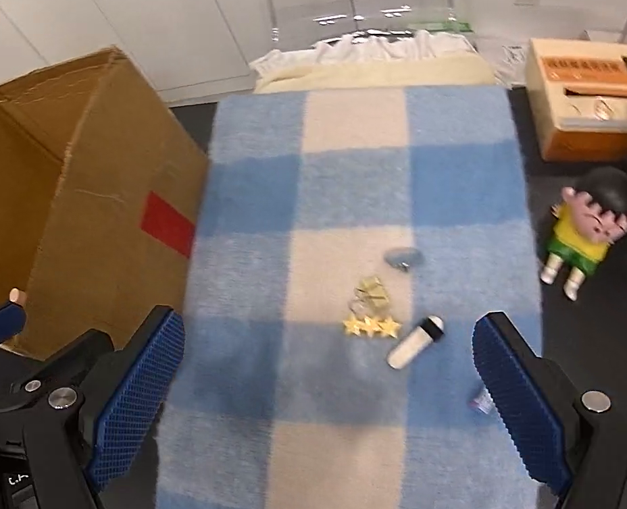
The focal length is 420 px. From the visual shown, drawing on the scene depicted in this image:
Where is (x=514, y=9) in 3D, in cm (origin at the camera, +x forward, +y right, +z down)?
(101.6, 62.7, -74.5)

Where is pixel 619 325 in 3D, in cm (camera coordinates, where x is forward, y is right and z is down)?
(33.6, 30.7, 8.3)

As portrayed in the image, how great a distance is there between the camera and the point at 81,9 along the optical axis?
1091mm

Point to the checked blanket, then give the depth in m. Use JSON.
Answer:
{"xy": [346, 484], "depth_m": 0.354}

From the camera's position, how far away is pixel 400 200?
43.6 cm

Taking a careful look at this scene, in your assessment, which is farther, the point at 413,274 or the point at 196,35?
the point at 196,35

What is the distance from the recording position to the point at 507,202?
0.404 m

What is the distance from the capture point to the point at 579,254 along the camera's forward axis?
0.351 m

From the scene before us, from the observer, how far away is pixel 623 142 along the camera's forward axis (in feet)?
1.150

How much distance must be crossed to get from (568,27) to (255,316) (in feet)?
4.383

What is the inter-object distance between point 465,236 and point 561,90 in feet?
0.641

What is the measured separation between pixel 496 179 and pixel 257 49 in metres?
1.159

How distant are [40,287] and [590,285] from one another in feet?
1.603

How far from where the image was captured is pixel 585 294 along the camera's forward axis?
0.356m

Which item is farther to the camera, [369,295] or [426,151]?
[426,151]

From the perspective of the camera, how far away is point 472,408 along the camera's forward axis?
35.0cm

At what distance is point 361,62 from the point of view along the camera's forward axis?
0.869 meters

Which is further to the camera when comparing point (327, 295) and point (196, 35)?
point (196, 35)
